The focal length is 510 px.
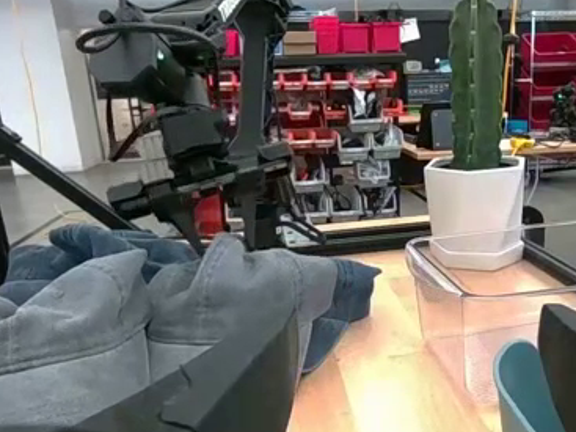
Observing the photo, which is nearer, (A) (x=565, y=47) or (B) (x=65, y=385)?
(B) (x=65, y=385)

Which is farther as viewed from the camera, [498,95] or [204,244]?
[498,95]

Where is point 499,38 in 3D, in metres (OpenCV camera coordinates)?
(0.272, -0.228, 0.626)

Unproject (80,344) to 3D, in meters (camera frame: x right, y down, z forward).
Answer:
(-0.143, 0.091, 0.376)

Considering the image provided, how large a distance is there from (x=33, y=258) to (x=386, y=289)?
424 mm

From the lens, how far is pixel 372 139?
229.8cm

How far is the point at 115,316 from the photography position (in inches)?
15.63

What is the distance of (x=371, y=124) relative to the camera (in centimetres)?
227.7

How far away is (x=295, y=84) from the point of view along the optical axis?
7.426 feet

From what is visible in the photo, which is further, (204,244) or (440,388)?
(204,244)

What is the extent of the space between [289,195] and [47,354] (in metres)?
0.449

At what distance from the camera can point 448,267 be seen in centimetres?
67.4

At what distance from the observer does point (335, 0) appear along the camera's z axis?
5284mm

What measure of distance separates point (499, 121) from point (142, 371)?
1.688 feet

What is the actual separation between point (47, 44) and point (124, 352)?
5563mm

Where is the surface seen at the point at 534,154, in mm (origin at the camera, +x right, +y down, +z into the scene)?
(1193, -300, 2324)

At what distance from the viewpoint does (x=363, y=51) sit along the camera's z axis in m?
2.258

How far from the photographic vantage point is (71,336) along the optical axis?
375mm

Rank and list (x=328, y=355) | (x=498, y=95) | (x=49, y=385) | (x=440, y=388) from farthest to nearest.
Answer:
(x=498, y=95)
(x=328, y=355)
(x=440, y=388)
(x=49, y=385)

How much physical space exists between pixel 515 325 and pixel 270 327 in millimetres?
325

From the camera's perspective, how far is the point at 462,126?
0.649 m

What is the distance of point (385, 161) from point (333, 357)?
1928mm

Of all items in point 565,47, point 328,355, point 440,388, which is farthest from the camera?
point 565,47
